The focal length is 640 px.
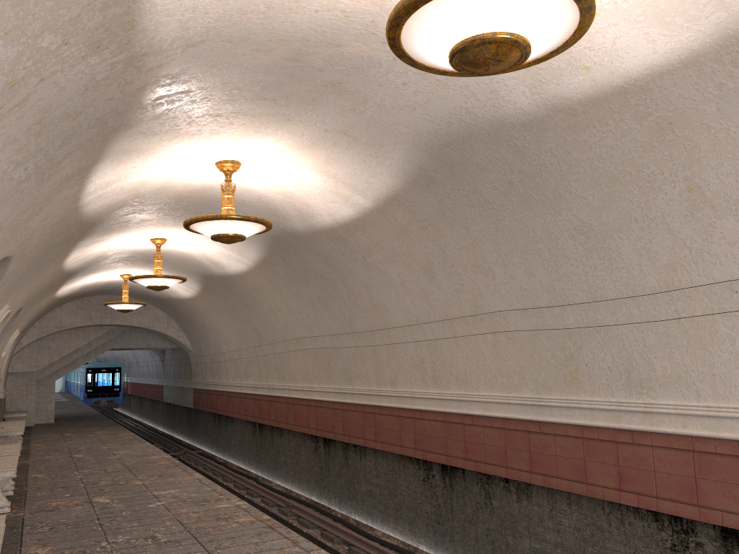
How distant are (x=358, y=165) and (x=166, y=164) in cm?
213

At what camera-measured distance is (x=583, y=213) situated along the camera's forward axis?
5629mm

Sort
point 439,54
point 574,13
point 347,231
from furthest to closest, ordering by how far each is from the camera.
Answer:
point 347,231 → point 439,54 → point 574,13

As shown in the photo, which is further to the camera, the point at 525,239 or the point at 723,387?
the point at 525,239

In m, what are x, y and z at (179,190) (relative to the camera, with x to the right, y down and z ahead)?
(-2.52, -1.14, 8.49)

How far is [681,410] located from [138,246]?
32.9 ft

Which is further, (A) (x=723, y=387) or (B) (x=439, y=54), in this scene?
(A) (x=723, y=387)

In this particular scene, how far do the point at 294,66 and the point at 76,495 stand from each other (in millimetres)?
6720

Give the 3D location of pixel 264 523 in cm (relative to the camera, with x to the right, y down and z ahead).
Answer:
(-111, 260, 675)

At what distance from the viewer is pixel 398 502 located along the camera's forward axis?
9607 mm

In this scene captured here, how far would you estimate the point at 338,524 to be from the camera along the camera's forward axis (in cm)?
1073

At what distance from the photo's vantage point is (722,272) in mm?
4841

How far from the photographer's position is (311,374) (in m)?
12.5

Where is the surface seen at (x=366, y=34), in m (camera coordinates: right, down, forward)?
(-0.02, -1.76, 4.65)

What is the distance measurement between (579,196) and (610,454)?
243cm

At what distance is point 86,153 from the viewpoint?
5.32 metres

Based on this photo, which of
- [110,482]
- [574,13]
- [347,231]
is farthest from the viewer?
[110,482]

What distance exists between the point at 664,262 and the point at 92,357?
68.0 feet

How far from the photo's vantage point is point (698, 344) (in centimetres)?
515

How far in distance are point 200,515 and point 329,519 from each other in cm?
435

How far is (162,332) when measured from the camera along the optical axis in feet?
68.1

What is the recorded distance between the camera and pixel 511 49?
9.93 ft

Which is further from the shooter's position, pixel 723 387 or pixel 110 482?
pixel 110 482
